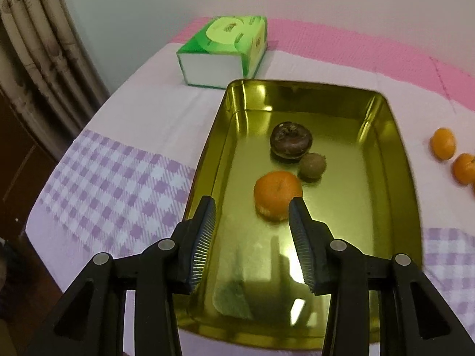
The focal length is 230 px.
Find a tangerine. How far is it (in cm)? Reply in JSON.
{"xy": [278, 194], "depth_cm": 17.3}
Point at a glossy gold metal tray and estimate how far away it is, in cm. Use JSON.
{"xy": [389, 152], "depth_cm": 20.0}
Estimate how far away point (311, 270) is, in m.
0.069
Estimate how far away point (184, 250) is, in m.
0.074
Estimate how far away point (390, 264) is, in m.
0.063
